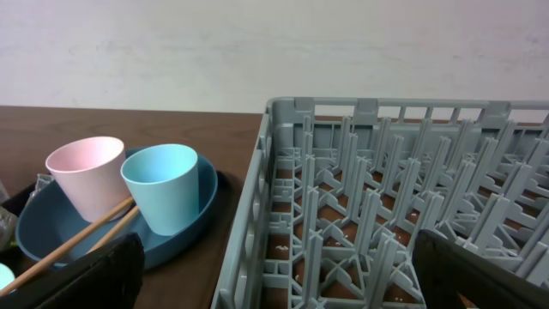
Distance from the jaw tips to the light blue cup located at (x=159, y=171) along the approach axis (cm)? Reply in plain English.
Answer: The light blue cup located at (x=159, y=171) lies ahead of the gripper tips, along the gripper axis, by 20.6 centimeters.
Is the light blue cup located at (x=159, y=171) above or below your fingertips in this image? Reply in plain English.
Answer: The light blue cup located at (x=159, y=171) appears above the fingertips in the image.
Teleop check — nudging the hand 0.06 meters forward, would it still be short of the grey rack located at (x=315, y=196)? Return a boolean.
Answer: true
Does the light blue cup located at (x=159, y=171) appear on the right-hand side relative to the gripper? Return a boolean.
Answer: false
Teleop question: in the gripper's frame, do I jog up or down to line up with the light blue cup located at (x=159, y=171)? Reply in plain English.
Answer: To aim directly at the light blue cup located at (x=159, y=171), the end effector must shift, in its own frame, down.
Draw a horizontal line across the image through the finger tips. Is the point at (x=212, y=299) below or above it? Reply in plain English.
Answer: The point at (x=212, y=299) appears below the finger tips in the image.
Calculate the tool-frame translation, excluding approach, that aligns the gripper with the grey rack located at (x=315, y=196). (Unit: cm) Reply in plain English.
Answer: The alignment correction needed for the grey rack located at (x=315, y=196) in the gripper's frame is 3.8 centimeters right and 6.6 centimeters down.
